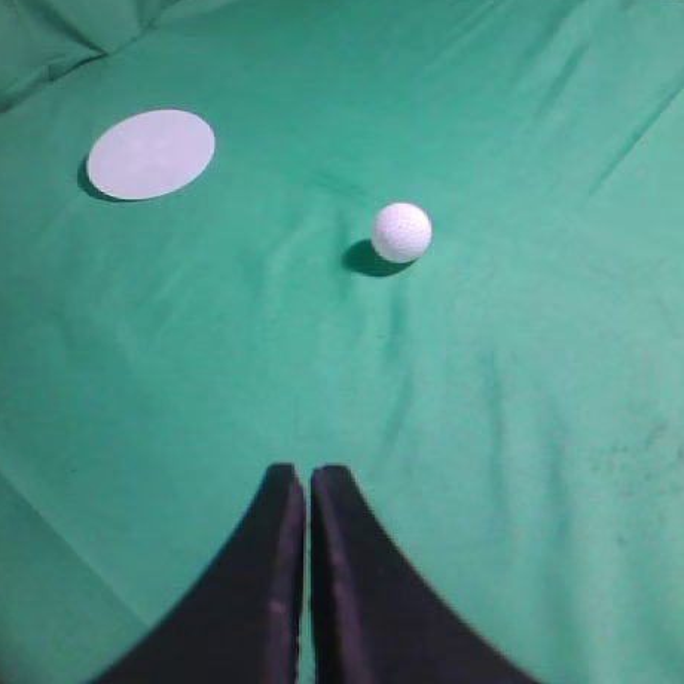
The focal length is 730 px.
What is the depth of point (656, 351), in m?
0.410
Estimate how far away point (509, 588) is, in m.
0.338
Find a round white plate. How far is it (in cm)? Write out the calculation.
Pixel: (152, 152)
Endpoints: (87, 172), (213, 136)
Span in pixels = sqrt((213 - 87)^2 + (172 - 136)^2) = 131 px
Actual span: about 12.3 cm
Depth = focal length * actual span / span in pixels = 730 * 12.3 / 131 = 68.5 cm
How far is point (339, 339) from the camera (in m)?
0.470
